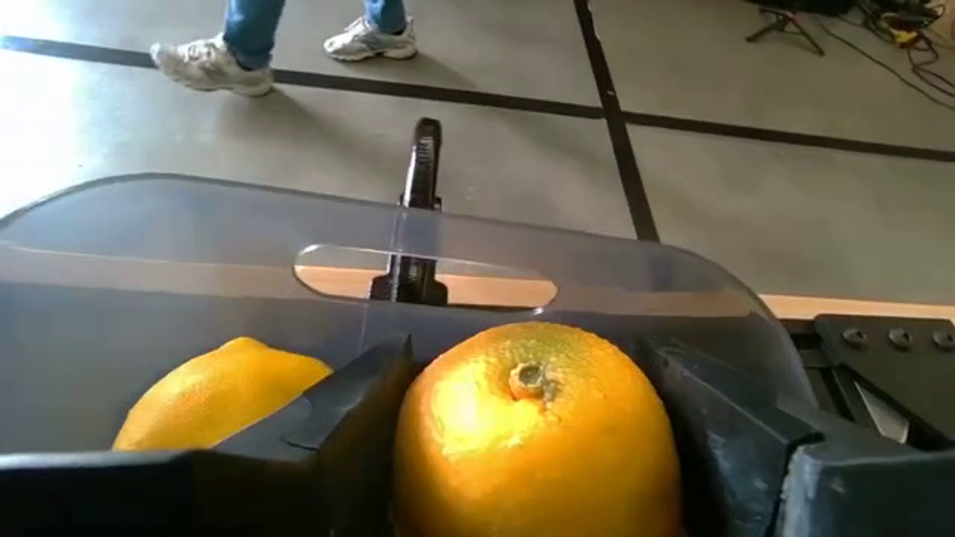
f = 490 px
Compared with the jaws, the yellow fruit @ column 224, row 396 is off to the left.
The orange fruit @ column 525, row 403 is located 3.8 centimeters from the end effector's fingertips.
